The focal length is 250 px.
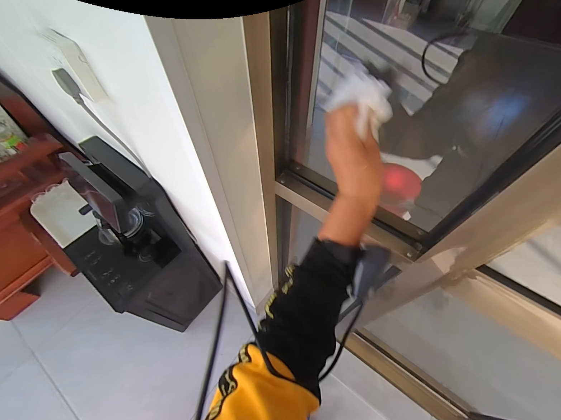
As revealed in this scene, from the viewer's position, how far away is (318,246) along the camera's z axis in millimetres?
314

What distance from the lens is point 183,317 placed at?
111.5 centimetres

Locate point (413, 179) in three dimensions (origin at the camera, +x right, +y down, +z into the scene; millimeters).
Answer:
(792, -184, 1465)

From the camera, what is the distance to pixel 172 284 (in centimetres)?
94.9

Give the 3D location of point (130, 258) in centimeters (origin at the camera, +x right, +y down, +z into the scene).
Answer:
(-51.4, 16.7, 84.4)

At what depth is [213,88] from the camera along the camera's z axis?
0.32 m

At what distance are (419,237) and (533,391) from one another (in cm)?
117.0

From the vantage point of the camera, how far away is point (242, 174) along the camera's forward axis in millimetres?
483

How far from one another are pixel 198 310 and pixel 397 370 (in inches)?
38.15

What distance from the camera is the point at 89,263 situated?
84.5 cm

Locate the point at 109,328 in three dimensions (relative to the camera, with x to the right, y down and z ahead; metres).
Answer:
(-0.981, 0.679, 1.411)

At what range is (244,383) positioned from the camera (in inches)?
9.22

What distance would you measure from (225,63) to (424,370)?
4.893 feet

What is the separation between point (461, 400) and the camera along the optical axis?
105.8cm

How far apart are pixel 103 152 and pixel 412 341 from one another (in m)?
1.52

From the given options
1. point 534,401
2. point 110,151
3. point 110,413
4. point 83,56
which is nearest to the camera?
point 83,56

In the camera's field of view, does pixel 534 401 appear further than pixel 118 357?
No

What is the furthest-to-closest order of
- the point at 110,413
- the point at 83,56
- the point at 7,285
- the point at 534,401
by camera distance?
the point at 110,413
the point at 7,285
the point at 534,401
the point at 83,56

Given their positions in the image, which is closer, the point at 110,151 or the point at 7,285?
the point at 110,151

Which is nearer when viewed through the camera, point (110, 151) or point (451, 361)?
point (110, 151)

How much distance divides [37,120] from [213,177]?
4.319ft

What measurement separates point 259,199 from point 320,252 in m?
0.32

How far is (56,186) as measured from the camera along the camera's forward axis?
107.5cm
